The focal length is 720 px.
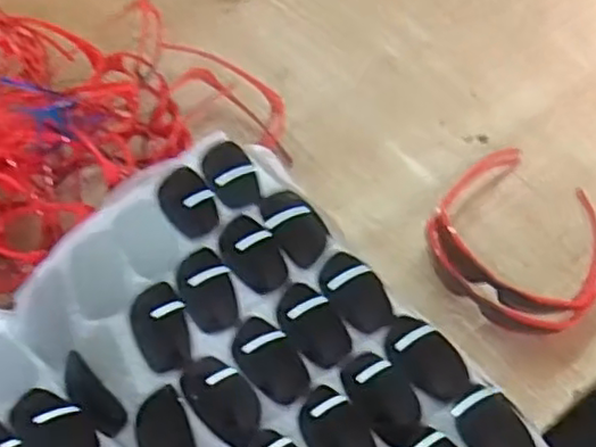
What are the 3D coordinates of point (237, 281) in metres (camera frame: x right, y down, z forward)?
(-0.037, 0.036, 0.440)

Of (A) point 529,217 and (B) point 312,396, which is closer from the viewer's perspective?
(B) point 312,396

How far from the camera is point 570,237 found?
583mm

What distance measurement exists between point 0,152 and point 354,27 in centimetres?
35.1

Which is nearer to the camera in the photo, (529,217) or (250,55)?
(529,217)

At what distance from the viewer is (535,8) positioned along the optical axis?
711mm

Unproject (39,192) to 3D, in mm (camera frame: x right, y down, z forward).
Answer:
(-210, -25, 577)

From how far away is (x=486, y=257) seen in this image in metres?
0.580

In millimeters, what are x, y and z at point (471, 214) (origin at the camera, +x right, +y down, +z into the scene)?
(144, -8, 600)

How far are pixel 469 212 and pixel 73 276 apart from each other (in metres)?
0.327

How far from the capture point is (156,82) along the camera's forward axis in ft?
2.095

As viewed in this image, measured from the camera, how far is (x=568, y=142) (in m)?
0.631

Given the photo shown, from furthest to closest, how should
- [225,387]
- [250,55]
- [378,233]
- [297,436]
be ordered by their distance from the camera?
[250,55] → [378,233] → [225,387] → [297,436]

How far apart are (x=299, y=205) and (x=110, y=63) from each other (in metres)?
0.266

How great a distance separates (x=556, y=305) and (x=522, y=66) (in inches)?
10.00

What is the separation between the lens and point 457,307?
0.562 m

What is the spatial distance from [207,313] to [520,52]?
0.414 meters

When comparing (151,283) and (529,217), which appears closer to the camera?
(151,283)

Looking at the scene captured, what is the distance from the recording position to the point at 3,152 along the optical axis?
21.16 inches

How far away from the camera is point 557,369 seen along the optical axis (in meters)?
0.541

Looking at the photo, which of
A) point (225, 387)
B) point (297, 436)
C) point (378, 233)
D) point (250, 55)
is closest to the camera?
point (297, 436)

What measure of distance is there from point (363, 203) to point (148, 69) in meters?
0.220

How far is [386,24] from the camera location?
2.290ft
